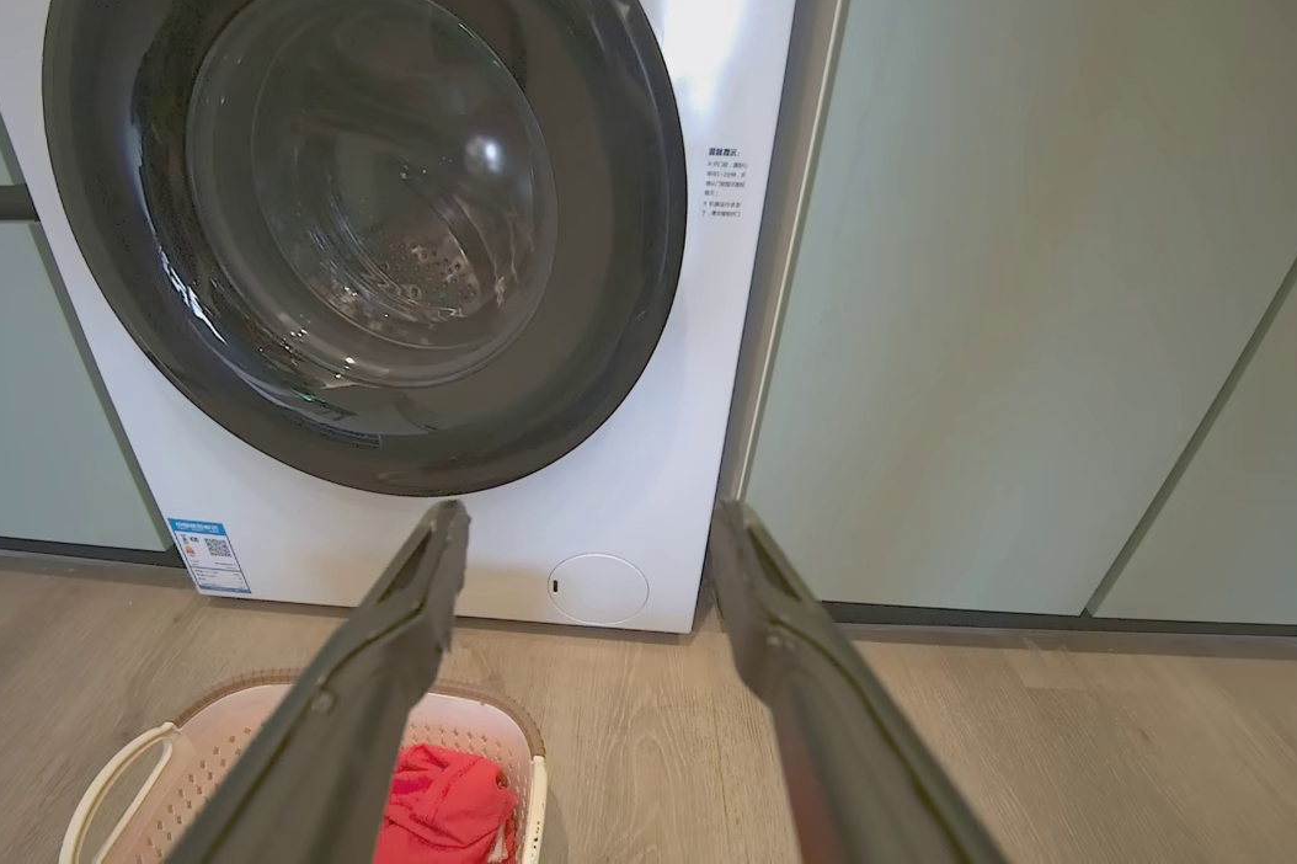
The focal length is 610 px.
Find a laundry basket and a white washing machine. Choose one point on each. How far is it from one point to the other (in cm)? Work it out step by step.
Laundry basket: at (156, 782), depth ~ 42.5 cm
White washing machine: at (396, 185), depth ~ 48.7 cm
Gap across the image ~ 47.8 cm
Depth gap = 48.7 - 42.5 = 6.2 cm
Distance = sqrt(gap across the image**2 + depth gap**2) = sqrt(47.8**2 + 6.2**2) = 48.2 cm
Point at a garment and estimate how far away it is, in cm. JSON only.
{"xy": [452, 804], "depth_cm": 46.6}
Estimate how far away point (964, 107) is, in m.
0.435
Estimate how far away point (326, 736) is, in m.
0.067
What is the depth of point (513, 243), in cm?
49.8
